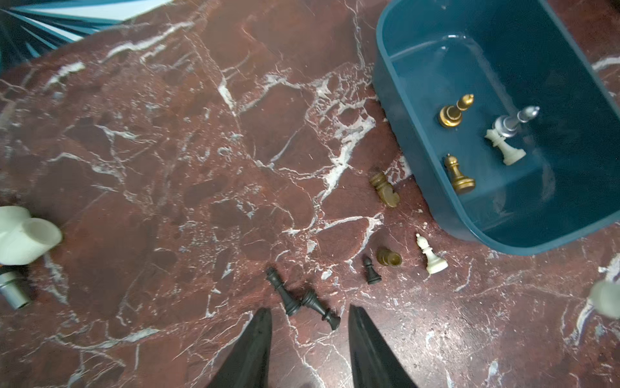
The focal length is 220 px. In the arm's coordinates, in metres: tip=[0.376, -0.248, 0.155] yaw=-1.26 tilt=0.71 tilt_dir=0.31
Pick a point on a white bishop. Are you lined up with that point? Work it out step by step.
White bishop: at (432, 255)
Where the gripper would land if lowered vertically: (310, 276)
Offset right in the image ≈ 0.124 m
Offset up in the image ≈ 0.020 m
Image right, in the arm's axes = (cos(yaw), sin(yaw)) = (cos(-1.26), sin(-1.26)) = (0.306, -0.952)
Image up, in the arm's axes = (-sin(yaw), cos(yaw)) = (0.952, 0.306)
Move = offset right × image right + offset up × image up = 0.124 × (0.306, -0.952) + 0.020 × (0.952, 0.306) = (0.057, -0.112) m
Target = tip + move = (0.376, -0.248) + (0.057, -0.112) = (0.433, -0.360) m
Length of the move = √(0.057² + (-0.112)²) = 0.126 m
Lined up (within 0.02 m)? 0.126 ≥ 0.02, so no
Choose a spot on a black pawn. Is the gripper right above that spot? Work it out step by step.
Black pawn: at (370, 270)
Where the gripper would land if lowered vertically: (310, 276)
Offset right in the image ≈ 0.062 m
Offset up in the image ≈ 0.006 m
Image right, in the arm's axes = (cos(yaw), sin(yaw)) = (cos(-1.26), sin(-1.26)) = (0.306, -0.952)
Image up, in the arm's axes = (-sin(yaw), cos(yaw)) = (0.952, 0.306)
Move = offset right × image right + offset up × image up = 0.062 × (0.306, -0.952) + 0.006 × (0.952, 0.306) = (0.025, -0.057) m
Target = tip + move = (0.376, -0.248) + (0.025, -0.057) = (0.401, -0.305) m
Length of the move = √(0.025² + (-0.057)²) = 0.062 m
Lined up (within 0.02 m)? 0.062 ≥ 0.02, so no
